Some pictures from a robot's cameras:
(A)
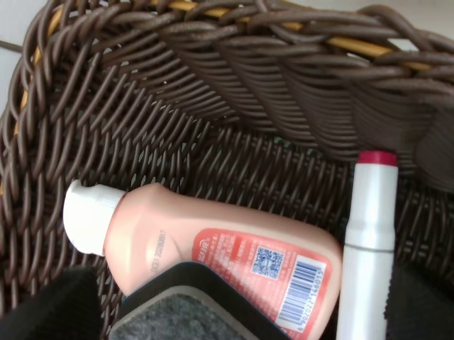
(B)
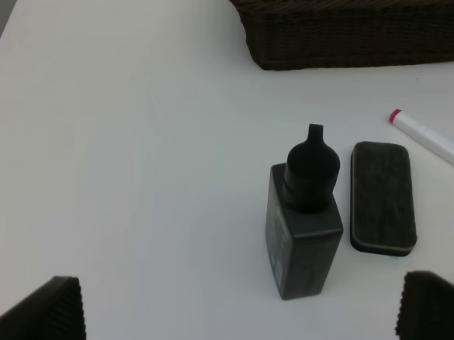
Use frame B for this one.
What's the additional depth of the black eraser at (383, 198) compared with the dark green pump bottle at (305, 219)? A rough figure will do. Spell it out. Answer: eleven centimetres
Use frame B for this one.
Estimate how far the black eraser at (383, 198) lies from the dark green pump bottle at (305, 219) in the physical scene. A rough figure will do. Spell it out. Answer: fourteen centimetres
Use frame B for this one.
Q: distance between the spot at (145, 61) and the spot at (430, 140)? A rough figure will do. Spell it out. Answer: thirty-two centimetres
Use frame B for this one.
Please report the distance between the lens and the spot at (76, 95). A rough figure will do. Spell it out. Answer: fifty-two centimetres
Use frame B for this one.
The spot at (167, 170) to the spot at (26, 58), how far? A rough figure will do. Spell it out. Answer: twenty-four centimetres
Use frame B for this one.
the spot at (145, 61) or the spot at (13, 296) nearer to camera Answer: the spot at (13, 296)
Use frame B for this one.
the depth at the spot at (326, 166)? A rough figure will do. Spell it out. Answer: twenty-eight centimetres
